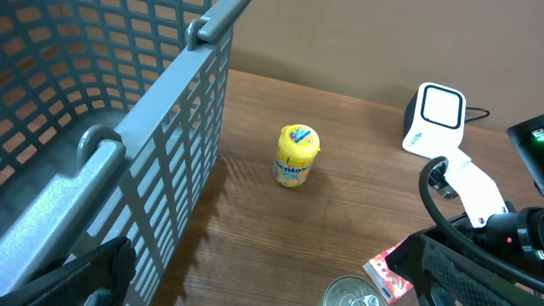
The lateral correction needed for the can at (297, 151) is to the right.
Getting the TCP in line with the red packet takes 14.8 centimetres right and 21.7 centimetres down.
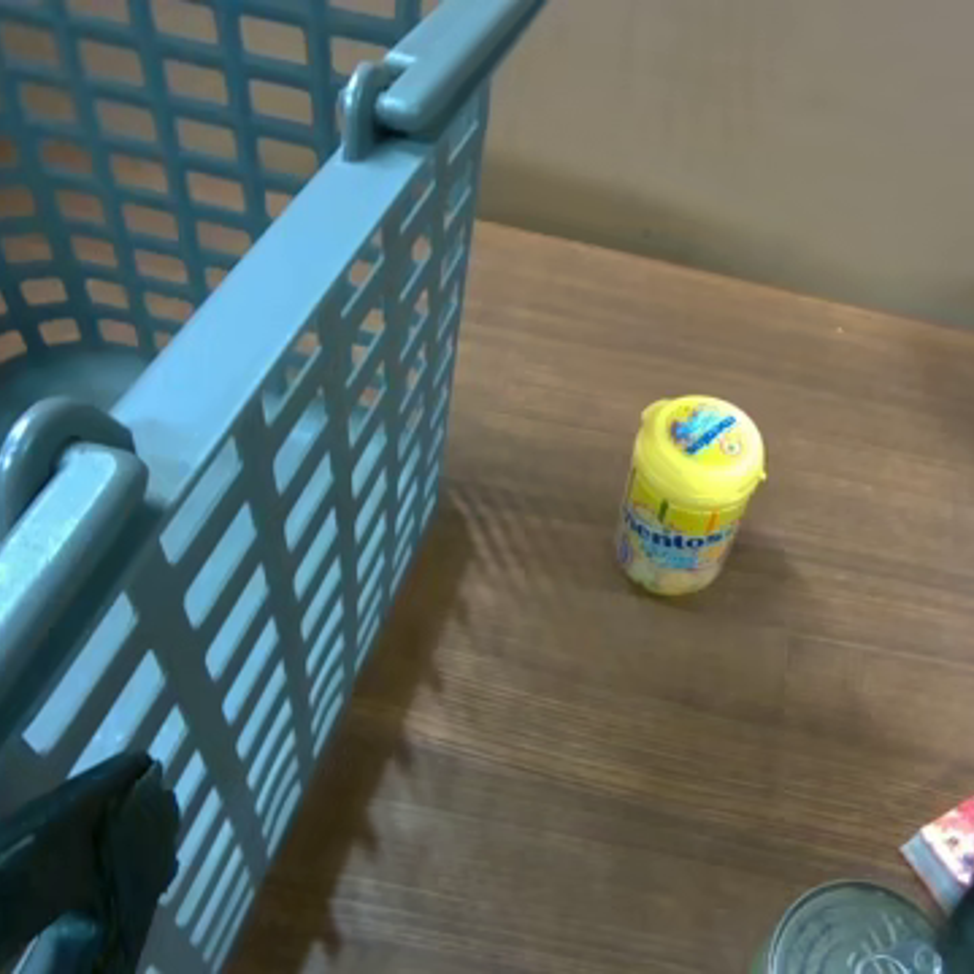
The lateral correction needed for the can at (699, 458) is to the right.
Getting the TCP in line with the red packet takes 14.2 centimetres right and 22.2 centimetres down.
